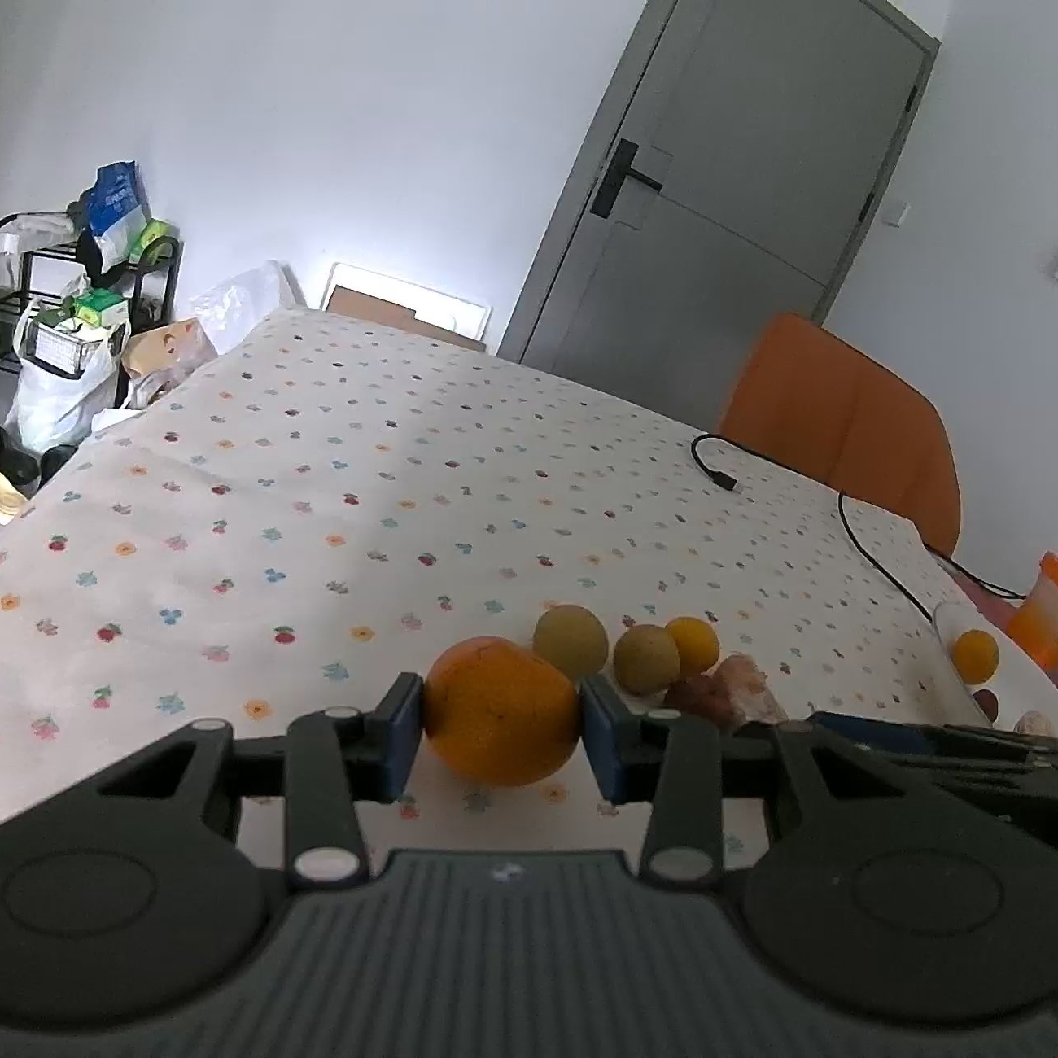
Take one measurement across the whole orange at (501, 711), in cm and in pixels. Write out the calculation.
Real size ≈ 3.6 cm
Edges: (501, 639), (501, 785)
Apparent size = 785 - 639 = 146 px
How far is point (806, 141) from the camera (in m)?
1.29
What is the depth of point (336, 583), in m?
0.21
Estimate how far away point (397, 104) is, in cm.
125.0
